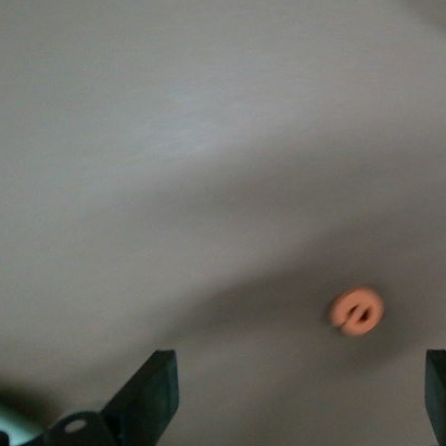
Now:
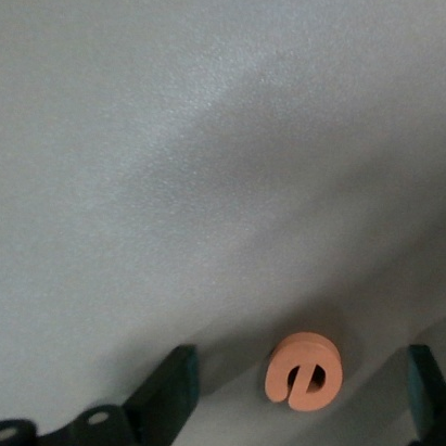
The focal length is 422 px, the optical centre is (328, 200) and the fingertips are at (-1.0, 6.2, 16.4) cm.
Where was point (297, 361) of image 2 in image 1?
[358, 303]
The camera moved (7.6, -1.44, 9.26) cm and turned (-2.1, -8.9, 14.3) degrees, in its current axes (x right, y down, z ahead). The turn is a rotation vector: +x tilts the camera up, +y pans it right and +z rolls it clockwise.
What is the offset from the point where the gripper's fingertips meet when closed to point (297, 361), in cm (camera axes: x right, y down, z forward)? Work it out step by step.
In image 1: (358, 303)
Lens distortion: small
Without the rotation = (358, 303) rotated by (2.1, 8.9, -14.3) degrees = (447, 270)
Disparity in x = 447 − 297 = 150 px
Pixels from centre = 447 − 328 = 119 px
Depth = (focal length × move right − pixels from centre × move ahead) / disparity = (422 × 7.6 − 119 × 9.26) / 150 = (3207.2 − 1101.94) / 150 = 2105.26 / 150 = 14.0 cm
Right of the camera = (x − centre x) × depth / focal length = (297 − 328) × 14.0 / 422 = -1.0 cm
Down from the camera = (y − centre y) × depth / focal length = (361 − 200) × 14.0 / 422 = 5.3 cm
Offset = (right, down, depth) − fingertips = (-1.0, 5.3, 14.0) − (-1.0, 6.2, 16.4) = (0.0, -0.9, -2.4) cm
Between the fingers? yes
